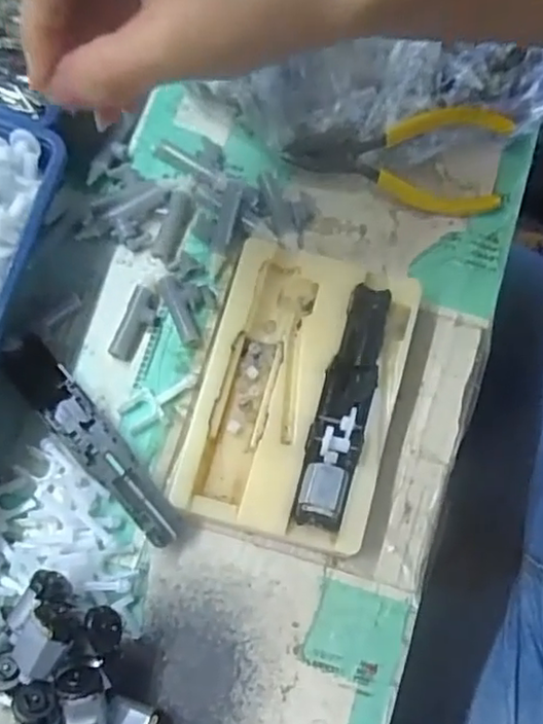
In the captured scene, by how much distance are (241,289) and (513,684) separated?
11.48 inches

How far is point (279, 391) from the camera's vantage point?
31.0cm

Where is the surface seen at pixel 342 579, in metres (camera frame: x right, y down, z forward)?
(0.034, 0.105, 0.295)

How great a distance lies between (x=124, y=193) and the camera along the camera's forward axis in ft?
1.17

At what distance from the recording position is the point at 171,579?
29.0 centimetres

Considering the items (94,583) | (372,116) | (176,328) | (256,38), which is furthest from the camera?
(372,116)

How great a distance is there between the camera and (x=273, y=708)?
270 mm

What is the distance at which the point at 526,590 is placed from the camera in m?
0.42

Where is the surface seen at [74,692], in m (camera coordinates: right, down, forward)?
(-0.078, 0.131, 0.234)

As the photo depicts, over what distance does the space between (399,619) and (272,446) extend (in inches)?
3.95

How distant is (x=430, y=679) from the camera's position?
42.7cm

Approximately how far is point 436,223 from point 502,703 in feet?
0.93

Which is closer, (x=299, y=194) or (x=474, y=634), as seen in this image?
(x=299, y=194)

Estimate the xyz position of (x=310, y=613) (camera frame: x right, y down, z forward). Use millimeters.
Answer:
(18, 119, 288)

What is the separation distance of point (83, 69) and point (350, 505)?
0.643 ft

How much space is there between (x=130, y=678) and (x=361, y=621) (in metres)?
0.11

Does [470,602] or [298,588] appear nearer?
[298,588]

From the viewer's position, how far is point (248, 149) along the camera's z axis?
381 mm

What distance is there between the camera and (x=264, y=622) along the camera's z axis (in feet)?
0.94

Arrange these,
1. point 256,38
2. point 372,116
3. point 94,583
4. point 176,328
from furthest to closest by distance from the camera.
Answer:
point 372,116 → point 176,328 → point 94,583 → point 256,38

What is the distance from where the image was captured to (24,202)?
0.31 m

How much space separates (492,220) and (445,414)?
11.1 centimetres

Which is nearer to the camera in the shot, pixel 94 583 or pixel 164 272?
pixel 94 583
